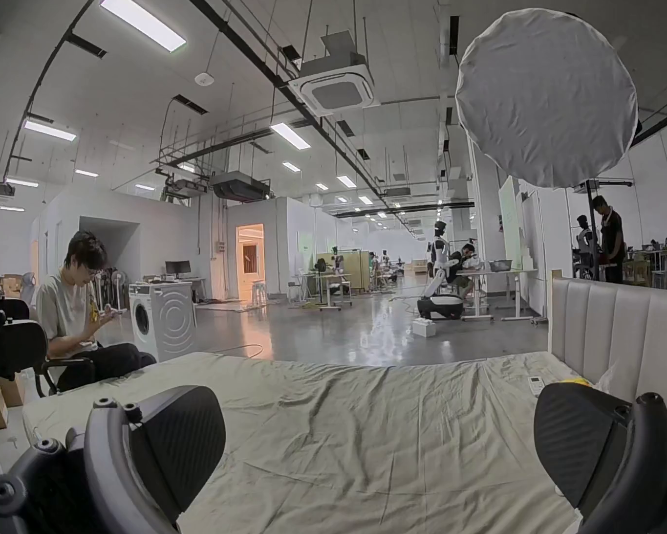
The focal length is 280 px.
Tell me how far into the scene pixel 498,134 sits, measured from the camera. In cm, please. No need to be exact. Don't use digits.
one hundred five centimetres
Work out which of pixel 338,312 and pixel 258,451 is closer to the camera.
pixel 258,451
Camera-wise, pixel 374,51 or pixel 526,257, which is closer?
pixel 526,257
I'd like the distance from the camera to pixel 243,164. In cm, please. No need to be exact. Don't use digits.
seven hundred ninety-two centimetres
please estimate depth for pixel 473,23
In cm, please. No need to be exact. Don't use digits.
three hundred twenty-seven centimetres
